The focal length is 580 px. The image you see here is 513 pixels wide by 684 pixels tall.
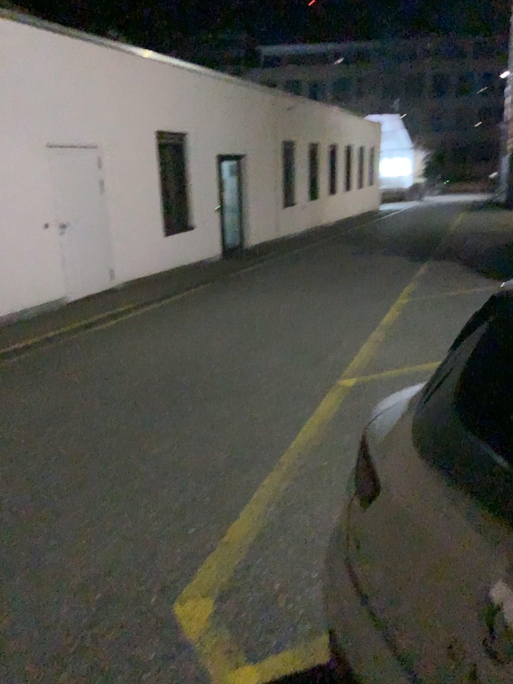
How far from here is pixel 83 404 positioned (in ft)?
14.4

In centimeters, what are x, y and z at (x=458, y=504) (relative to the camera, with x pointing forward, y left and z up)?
(100, -35, -28)

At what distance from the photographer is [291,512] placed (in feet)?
9.29

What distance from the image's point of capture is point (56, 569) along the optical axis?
245 centimetres

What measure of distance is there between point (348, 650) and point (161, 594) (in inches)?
50.9

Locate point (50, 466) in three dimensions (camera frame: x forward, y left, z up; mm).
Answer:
(3365, 1196, -728)

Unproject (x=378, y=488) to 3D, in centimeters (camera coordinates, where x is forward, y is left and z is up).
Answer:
(119, -25, -30)

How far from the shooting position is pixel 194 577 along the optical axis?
237cm

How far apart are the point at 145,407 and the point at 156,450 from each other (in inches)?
32.0

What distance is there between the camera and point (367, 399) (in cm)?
426

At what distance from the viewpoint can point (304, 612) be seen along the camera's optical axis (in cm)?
214

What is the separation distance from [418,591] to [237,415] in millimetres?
3129

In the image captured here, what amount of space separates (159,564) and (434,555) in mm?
1762

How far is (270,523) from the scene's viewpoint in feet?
9.02

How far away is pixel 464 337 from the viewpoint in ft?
4.33

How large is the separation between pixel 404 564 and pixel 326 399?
10.8ft

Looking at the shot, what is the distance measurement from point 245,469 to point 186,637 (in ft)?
4.21

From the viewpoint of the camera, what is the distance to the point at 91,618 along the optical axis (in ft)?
7.12
